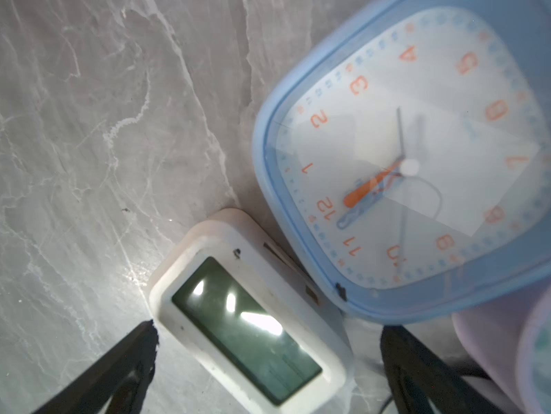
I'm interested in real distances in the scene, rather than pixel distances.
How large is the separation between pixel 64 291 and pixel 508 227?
0.212 metres

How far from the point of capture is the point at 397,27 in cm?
7.1

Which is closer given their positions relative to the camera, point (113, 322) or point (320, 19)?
point (320, 19)

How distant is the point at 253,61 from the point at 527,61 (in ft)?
0.314

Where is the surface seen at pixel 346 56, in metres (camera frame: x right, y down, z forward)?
(0.023, -0.045, 0.074)

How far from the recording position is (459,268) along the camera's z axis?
0.079 metres

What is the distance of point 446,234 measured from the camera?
0.261ft

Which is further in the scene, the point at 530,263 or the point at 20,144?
the point at 20,144

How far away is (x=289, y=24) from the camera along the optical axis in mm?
105

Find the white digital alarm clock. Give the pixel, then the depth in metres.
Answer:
[249, 319], 0.095 metres

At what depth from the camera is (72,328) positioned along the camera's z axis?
0.139 meters

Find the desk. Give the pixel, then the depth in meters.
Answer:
[52, 144], 0.122 meters

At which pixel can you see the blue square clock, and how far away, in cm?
[428,161], 7.7 cm

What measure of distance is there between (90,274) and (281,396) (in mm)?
121

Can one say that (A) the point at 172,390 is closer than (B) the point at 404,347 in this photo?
No

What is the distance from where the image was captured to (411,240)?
3.22 inches

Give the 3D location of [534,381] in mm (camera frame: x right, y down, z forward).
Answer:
(99, 62, 93)

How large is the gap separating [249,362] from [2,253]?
0.529 ft

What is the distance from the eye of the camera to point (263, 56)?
0.108 m

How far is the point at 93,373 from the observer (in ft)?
0.222
